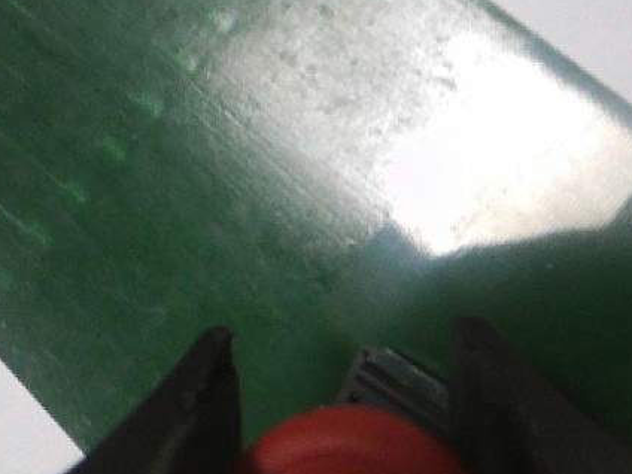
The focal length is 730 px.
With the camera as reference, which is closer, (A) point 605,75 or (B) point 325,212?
(B) point 325,212

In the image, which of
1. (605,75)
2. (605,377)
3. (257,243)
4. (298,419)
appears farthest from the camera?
(605,75)

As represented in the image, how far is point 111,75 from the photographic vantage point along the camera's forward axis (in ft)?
0.638

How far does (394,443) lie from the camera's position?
0.096 m

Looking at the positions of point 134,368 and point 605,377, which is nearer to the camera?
point 605,377

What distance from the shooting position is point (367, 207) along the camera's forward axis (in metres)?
0.175

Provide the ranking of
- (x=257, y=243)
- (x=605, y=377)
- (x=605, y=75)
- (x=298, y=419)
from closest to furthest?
(x=298, y=419)
(x=605, y=377)
(x=257, y=243)
(x=605, y=75)

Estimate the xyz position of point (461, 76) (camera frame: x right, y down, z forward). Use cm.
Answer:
(3.4, -3.8, 17.1)

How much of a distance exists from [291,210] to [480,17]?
0.065m

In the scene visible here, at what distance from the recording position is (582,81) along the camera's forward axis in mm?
163

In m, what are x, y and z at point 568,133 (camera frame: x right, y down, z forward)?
(0.057, -0.023, 0.164)

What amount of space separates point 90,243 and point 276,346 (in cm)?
5.7

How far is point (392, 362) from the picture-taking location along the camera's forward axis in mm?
169

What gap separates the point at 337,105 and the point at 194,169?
40 millimetres

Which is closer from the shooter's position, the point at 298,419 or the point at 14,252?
the point at 298,419

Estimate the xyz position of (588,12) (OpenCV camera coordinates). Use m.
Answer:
(0.089, -0.073, 0.234)

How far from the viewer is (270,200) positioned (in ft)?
0.596

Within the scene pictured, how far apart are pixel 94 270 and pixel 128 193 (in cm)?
2.2

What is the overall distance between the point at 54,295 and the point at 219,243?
47 millimetres

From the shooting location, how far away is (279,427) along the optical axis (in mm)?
103

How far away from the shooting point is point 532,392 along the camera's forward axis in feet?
0.294

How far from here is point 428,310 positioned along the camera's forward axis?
17.0cm

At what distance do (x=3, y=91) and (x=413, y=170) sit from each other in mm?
115
